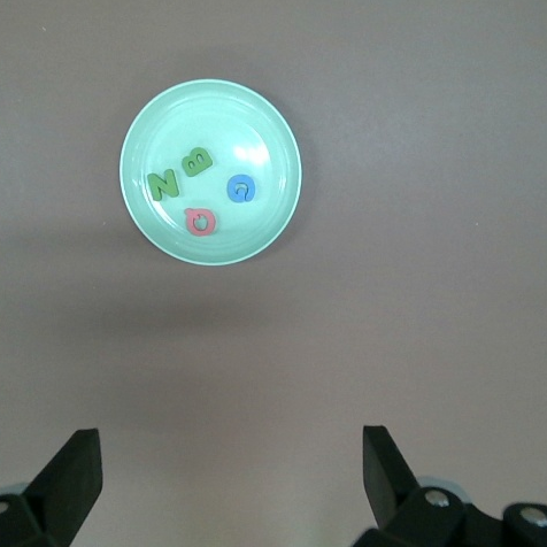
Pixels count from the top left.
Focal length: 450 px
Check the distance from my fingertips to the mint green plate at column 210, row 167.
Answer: The distance from the fingertips to the mint green plate at column 210, row 167 is 0.385 metres.
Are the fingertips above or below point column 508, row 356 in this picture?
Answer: The fingertips appear below point column 508, row 356 in the picture.
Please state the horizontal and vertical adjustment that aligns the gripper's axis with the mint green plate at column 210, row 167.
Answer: To center the mint green plate at column 210, row 167 on the tool axis, the gripper moves 0.043 metres to the left and 0.139 metres up.
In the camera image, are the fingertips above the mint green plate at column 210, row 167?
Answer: No.
